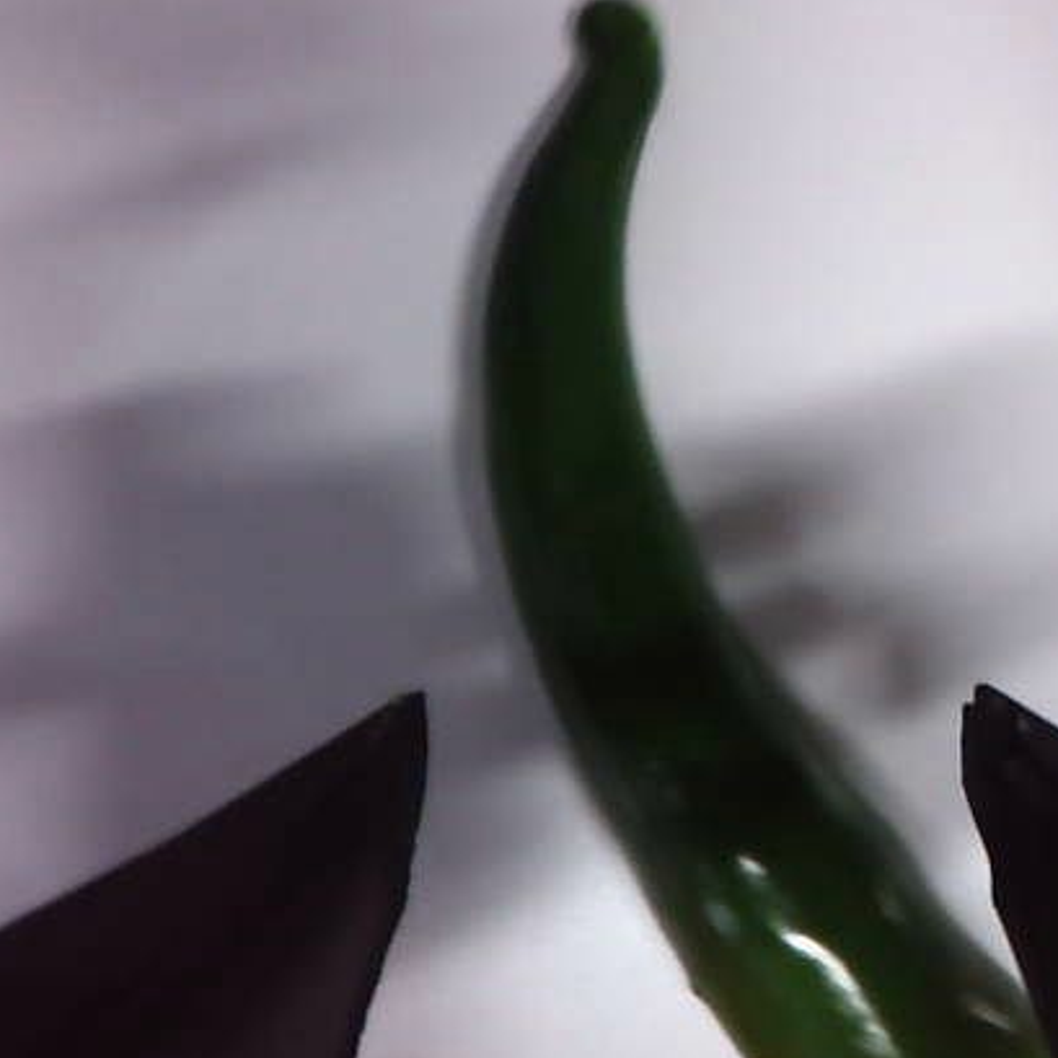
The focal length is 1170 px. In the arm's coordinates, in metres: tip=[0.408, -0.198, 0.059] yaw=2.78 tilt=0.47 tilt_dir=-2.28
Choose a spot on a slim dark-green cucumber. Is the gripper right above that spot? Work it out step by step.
Slim dark-green cucumber: pixel (655, 622)
Where the gripper would land: (679, 719)
Gap right in the image ≈ -0.002 m
Gap up in the image ≈ 0.012 m
Image right, in the arm's axes = (cos(yaw), sin(yaw)) = (cos(2.78), sin(2.78)) = (-0.935, 0.354)
Image up, in the arm's axes = (-sin(yaw), cos(yaw)) = (-0.354, -0.935)
Move = gap right × image right + gap up × image up = -0.002 × (-0.935, 0.354) + 0.012 × (-0.354, -0.935) = (-0.002, -0.012) m
New position = tip + move = (0.408, -0.198) + (-0.002, -0.012) = (0.406, -0.210) m
Distance to move = √((-0.002)² + (-0.012)²) = 0.012 m
Lined up (within 0.02 m)? 0.012 < 0.02, so yes
